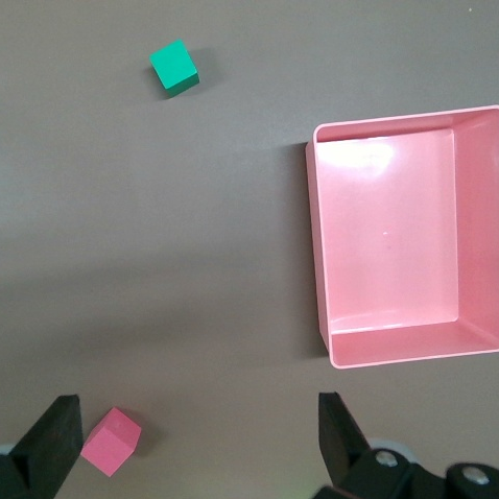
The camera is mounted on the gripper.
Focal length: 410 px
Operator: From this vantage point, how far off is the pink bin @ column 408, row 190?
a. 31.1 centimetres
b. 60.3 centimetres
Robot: b.
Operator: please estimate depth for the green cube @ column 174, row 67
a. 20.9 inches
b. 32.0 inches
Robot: a.
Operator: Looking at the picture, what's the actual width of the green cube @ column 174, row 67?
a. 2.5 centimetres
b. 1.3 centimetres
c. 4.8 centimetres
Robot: c.
